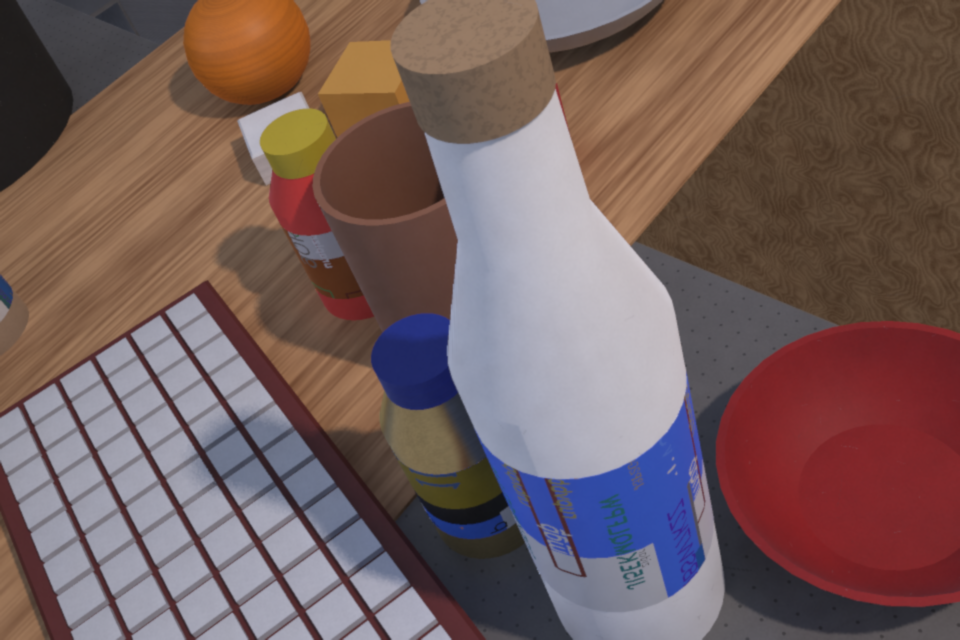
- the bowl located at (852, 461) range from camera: 378 mm
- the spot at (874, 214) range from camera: 899 mm
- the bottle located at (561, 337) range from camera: 242 mm
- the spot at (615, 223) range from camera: 492 mm
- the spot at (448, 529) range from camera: 384 mm
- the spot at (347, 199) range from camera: 434 mm
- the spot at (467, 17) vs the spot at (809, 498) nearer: the spot at (467, 17)
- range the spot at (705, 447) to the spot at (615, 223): 132 mm
